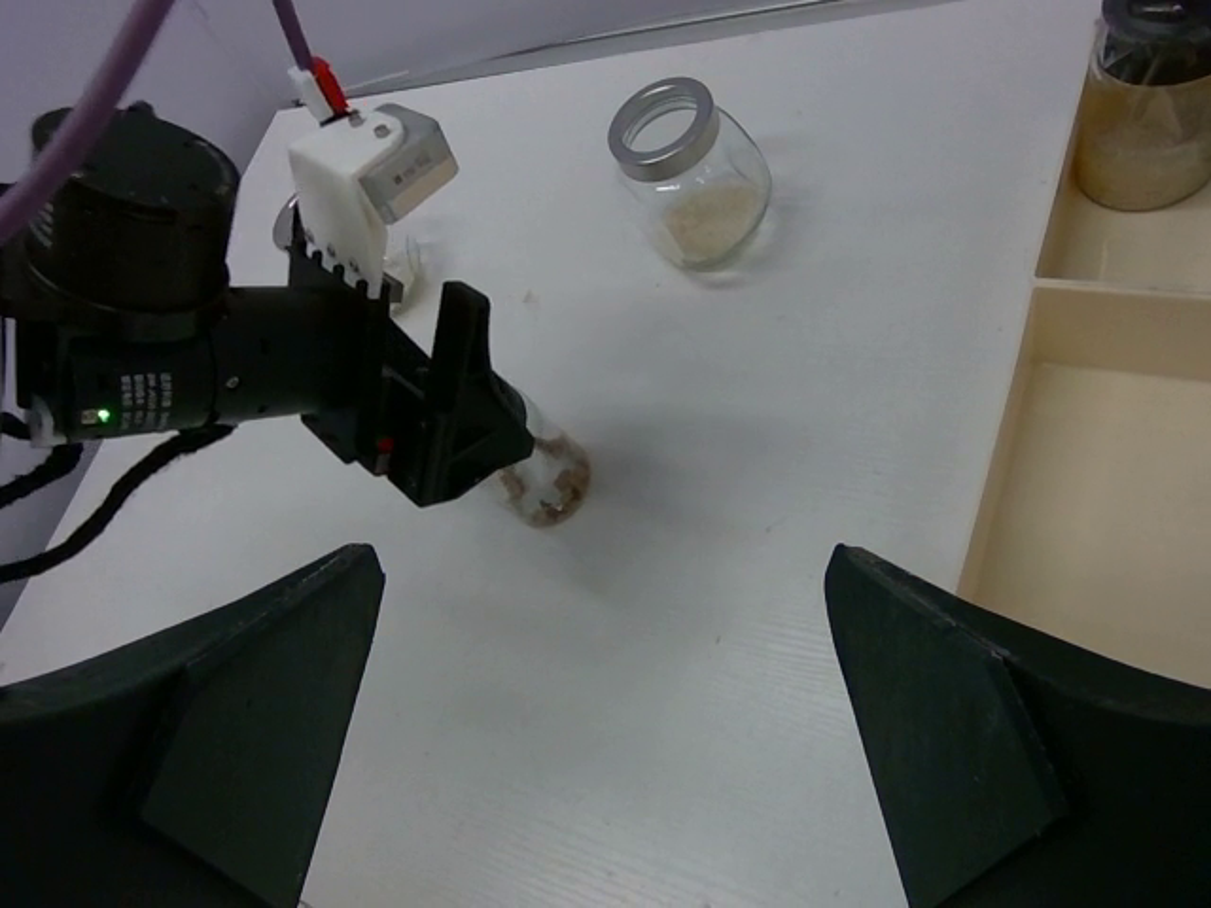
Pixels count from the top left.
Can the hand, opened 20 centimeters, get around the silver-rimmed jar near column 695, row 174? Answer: yes
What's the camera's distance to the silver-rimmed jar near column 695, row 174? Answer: Its depth is about 44.8 centimeters.
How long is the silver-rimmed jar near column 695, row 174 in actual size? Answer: It's 11.9 centimeters long.
